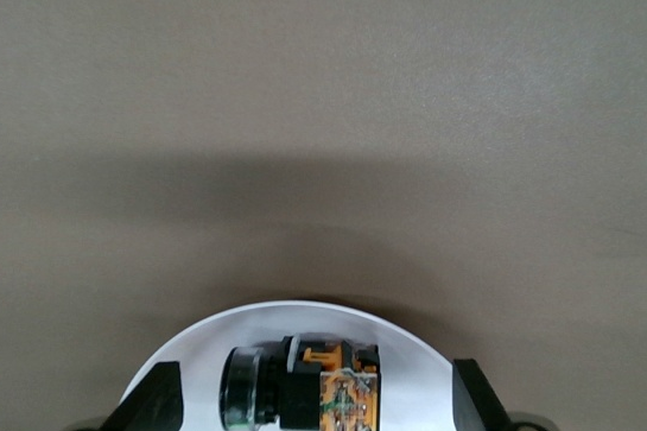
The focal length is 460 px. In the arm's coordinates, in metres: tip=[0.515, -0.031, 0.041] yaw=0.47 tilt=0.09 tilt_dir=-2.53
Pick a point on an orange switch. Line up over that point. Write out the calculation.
Orange switch: pixel (302, 392)
Spot straight below the gripper: (330, 323)
Offset right in the picture ~ -0.010 m
Offset up in the picture ~ -0.021 m
Picture right, in the arm's axes = (cos(yaw), sin(yaw)) = (cos(0.47), sin(0.47)) = (0.892, 0.453)
Picture up, in the arm's axes = (-sin(yaw), cos(yaw)) = (-0.453, 0.892)
Move = offset right * picture right + offset up * picture up = -0.010 * (0.892, 0.453) + (-0.021) * (-0.453, 0.892) = (0.001, -0.023) m
Target = tip + move = (0.515, -0.031) + (0.001, -0.023) = (0.516, -0.054) m
Length of the move = sqrt(0.001**2 + (-0.023)**2) = 0.023 m
Already lined up (within 0.02 m)? 0.023 >= 0.02, so no
